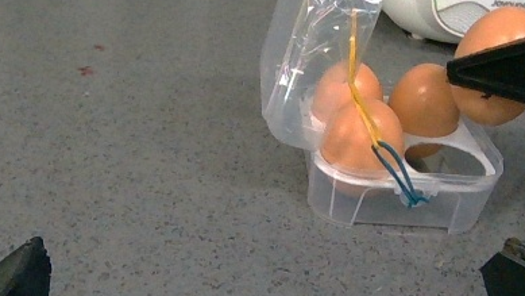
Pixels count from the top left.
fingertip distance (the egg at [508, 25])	19.6cm
